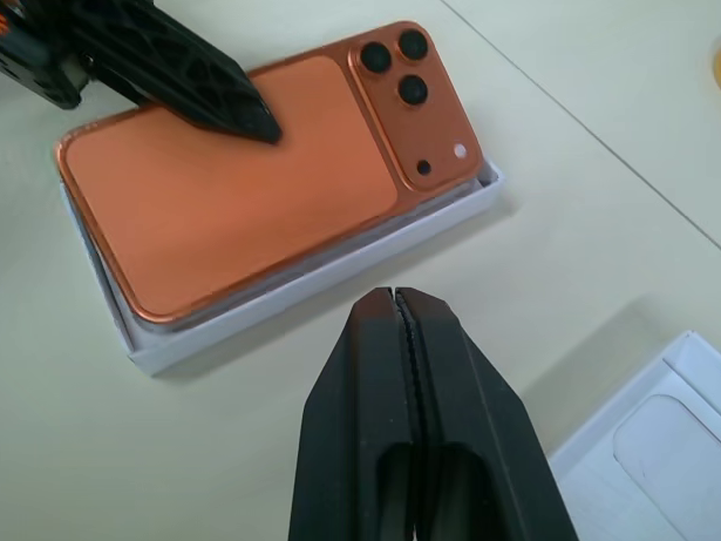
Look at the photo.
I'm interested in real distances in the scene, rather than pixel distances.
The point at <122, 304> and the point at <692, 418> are 232 millimetres apart.
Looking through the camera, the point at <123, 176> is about 165 millimetres away.
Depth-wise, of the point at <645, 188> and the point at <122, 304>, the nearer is the point at <122, 304>.
